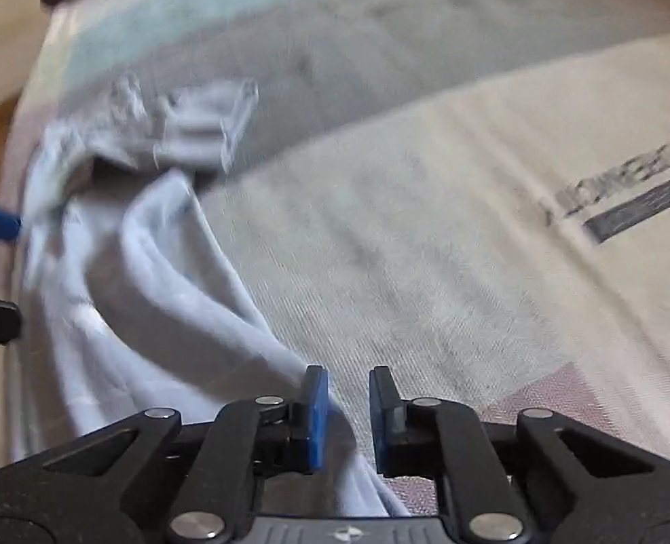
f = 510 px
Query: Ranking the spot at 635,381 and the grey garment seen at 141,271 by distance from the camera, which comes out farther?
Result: grey garment seen at 141,271
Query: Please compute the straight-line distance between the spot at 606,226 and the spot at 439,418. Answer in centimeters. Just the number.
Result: 17.4
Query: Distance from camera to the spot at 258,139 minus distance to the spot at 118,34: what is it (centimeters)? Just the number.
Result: -17.4
